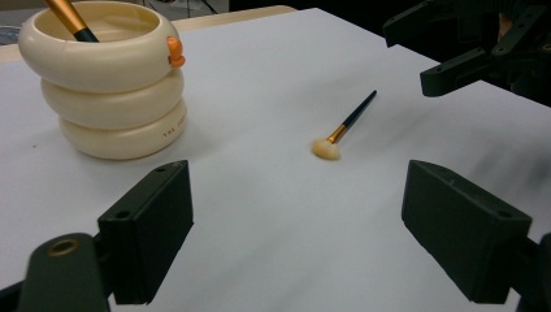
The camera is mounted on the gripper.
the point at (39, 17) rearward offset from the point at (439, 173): 106 millimeters.
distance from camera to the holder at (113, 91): 190 millimeters.
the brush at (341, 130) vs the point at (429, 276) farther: The brush at (341, 130).
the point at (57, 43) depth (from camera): 170 millimeters.
